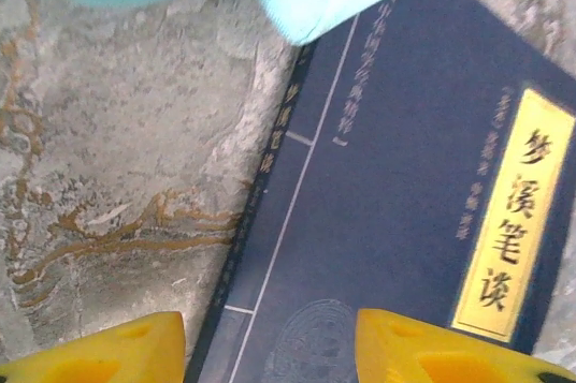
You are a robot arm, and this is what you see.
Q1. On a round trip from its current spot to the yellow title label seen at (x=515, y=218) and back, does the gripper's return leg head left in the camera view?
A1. yes

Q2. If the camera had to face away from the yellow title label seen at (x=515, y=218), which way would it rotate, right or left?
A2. left

